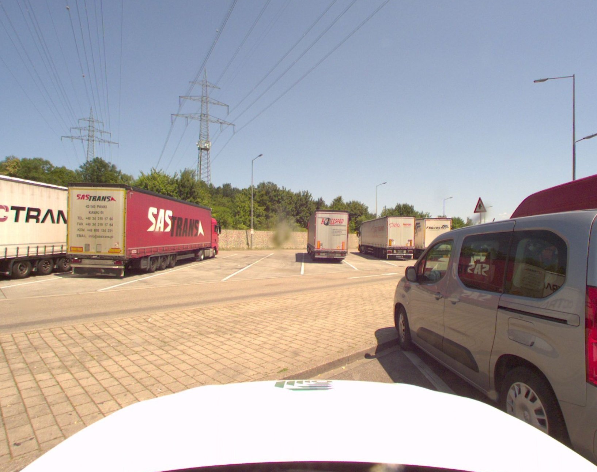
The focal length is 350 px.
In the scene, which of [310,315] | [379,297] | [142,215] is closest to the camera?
[310,315]

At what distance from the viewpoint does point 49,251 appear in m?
16.0

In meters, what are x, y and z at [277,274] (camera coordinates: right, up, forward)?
(-1.13, -1.99, 18.43)

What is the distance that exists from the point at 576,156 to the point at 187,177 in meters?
39.4

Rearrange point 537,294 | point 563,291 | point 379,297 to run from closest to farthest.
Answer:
point 563,291 → point 537,294 → point 379,297

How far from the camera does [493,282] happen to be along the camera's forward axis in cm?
298

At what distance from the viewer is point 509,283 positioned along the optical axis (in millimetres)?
2786

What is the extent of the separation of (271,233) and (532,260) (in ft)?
162

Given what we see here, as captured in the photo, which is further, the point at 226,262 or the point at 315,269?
the point at 226,262

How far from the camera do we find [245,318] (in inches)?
265

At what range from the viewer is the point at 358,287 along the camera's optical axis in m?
11.5

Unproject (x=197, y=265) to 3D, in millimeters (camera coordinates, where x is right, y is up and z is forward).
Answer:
(-6655, -1887, 23278)

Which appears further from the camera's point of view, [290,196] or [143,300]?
[290,196]

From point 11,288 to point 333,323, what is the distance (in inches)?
483

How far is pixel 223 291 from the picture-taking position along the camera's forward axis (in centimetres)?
1181

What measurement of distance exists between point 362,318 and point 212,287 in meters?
7.64

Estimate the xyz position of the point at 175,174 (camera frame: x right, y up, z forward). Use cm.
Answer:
(-1581, 772, 4555)

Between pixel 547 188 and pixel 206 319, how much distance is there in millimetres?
6567

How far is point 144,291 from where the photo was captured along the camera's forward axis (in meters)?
11.8

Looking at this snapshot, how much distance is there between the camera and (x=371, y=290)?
1083 cm

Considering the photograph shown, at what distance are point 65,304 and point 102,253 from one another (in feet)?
21.0

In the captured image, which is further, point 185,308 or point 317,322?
point 185,308

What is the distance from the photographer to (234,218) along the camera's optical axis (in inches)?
1981
